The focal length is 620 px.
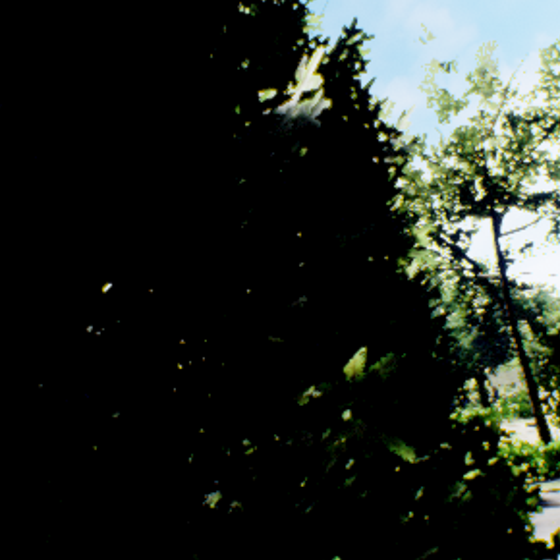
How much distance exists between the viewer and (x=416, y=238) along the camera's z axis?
8976mm

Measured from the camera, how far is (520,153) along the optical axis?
34.3 m

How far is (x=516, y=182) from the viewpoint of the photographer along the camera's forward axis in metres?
35.9

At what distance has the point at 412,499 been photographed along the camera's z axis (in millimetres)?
2224

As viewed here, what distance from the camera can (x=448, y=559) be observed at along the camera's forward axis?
580cm

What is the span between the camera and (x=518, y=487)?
6385 mm
